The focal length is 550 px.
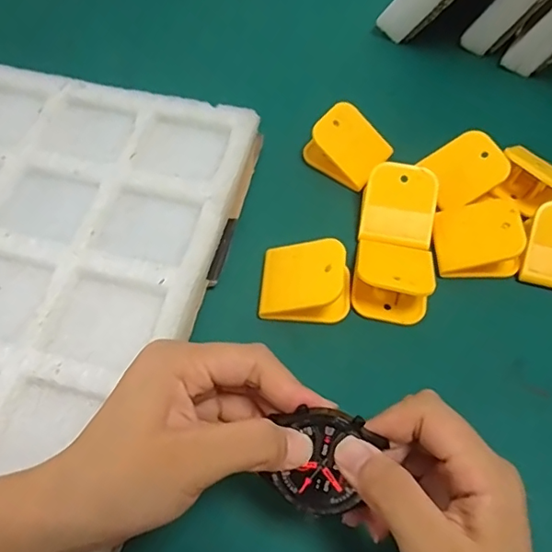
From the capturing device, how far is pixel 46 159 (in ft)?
1.190

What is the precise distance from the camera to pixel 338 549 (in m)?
0.270

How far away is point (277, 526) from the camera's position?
275 millimetres

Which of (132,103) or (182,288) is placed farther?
(132,103)

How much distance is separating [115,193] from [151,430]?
0.633ft

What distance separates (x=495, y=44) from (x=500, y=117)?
6.4 centimetres

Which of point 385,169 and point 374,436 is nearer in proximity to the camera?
point 374,436

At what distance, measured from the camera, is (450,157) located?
0.387 meters

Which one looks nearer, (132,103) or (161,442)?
(161,442)

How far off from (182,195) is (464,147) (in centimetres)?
20.0

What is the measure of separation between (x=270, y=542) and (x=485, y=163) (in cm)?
27.9

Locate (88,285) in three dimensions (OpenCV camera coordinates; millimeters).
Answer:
(-110, 6, 321)

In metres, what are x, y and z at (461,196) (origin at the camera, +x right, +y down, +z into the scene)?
(0.127, -0.055, 0.374)

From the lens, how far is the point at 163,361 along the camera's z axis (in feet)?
0.729

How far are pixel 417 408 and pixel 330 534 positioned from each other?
94 millimetres

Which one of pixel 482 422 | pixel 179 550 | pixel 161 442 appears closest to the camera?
pixel 161 442

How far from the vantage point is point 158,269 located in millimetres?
319

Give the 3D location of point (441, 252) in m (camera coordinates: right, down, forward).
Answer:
(0.109, -0.016, 0.361)

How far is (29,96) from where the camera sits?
0.393 meters

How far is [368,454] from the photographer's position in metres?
0.216

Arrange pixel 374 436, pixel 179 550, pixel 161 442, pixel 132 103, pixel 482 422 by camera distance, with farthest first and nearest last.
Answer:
pixel 482 422, pixel 132 103, pixel 179 550, pixel 374 436, pixel 161 442

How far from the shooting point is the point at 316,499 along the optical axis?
23.2 cm

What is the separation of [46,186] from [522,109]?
400 millimetres
